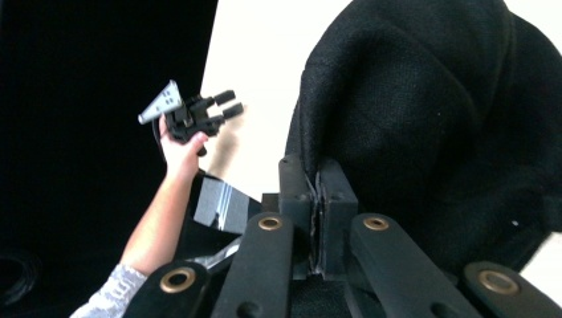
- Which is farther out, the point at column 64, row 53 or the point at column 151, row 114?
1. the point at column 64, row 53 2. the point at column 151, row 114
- 1
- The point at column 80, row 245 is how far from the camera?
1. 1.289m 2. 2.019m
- 1
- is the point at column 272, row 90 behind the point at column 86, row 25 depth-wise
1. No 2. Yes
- 1
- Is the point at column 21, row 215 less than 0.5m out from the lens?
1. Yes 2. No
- 2
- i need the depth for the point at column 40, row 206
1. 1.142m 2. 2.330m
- 1
